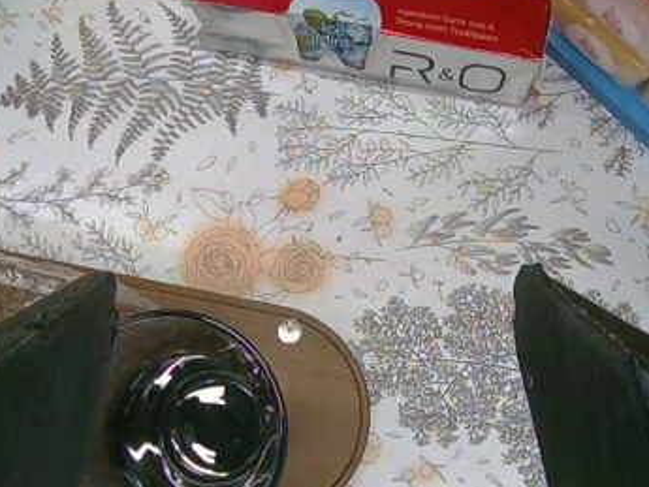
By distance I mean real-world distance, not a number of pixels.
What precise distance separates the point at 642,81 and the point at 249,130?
21.0cm

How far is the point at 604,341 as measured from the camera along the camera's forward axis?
0.348ft

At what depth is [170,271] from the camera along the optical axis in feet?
1.291

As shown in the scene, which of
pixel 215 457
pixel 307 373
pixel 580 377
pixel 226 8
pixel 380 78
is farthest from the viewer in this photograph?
pixel 380 78

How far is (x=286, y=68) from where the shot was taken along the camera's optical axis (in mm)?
416

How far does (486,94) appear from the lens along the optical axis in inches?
15.69

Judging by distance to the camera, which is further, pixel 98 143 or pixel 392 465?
pixel 98 143

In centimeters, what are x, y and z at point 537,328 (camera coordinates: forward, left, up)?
(13.7, -3.9, -1.5)

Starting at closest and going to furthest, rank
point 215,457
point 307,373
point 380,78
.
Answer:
point 215,457 → point 307,373 → point 380,78

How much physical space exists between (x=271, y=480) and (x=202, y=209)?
7.43 inches

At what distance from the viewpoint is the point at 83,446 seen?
0.133 meters

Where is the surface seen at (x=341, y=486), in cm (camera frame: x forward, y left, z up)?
(34.3, -0.8, -11.0)

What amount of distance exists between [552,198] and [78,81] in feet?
0.896

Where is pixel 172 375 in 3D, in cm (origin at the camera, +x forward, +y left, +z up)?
(28.7, 5.9, -5.0)

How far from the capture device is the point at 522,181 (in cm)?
39.8

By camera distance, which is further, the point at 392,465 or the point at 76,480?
the point at 392,465

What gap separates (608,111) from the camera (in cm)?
40.5

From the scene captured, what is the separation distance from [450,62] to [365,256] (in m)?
0.110

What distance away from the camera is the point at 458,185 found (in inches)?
15.71

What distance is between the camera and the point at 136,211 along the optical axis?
401 millimetres

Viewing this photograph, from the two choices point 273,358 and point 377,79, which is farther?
point 377,79

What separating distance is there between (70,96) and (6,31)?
61mm

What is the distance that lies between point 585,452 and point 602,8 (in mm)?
302
